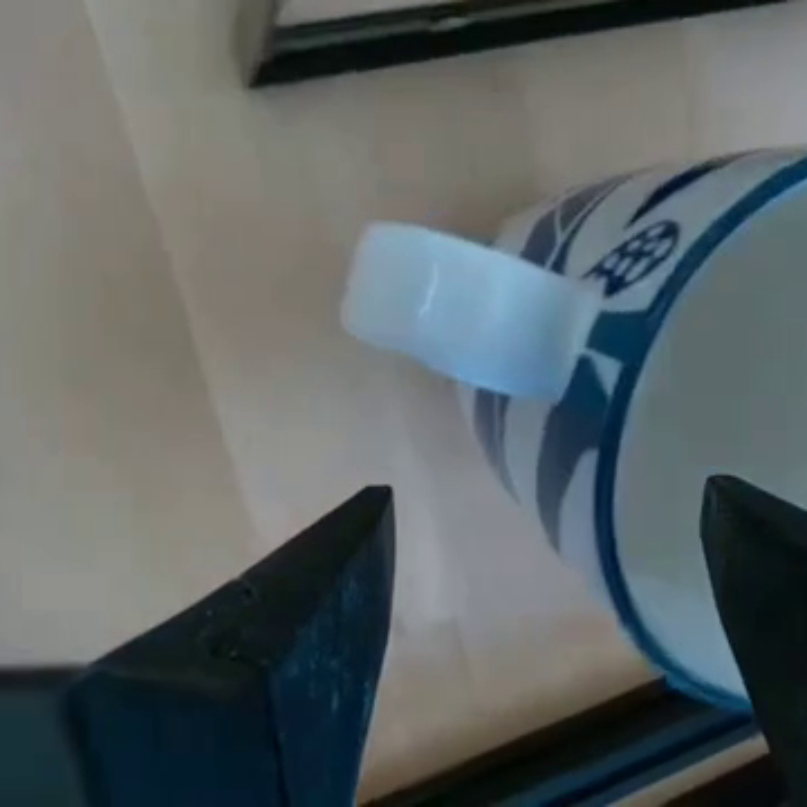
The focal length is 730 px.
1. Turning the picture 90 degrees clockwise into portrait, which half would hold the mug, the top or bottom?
bottom
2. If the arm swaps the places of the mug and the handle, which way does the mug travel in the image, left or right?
left
